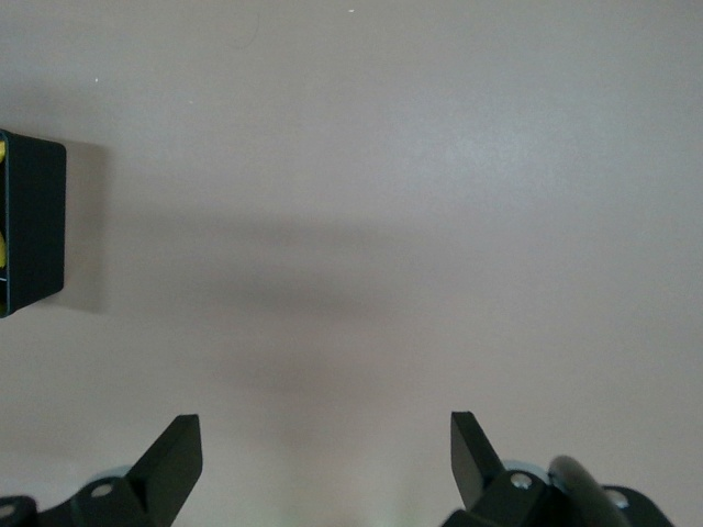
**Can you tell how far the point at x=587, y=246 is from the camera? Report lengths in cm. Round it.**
That's 54 cm.

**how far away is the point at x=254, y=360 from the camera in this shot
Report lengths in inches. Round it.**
25 in.

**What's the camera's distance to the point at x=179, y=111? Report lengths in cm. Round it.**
58 cm from the camera.

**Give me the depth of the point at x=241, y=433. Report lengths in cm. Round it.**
Close to 66 cm.

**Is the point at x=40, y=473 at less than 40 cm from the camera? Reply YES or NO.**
NO

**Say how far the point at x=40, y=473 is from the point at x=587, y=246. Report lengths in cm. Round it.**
The distance is about 94 cm.

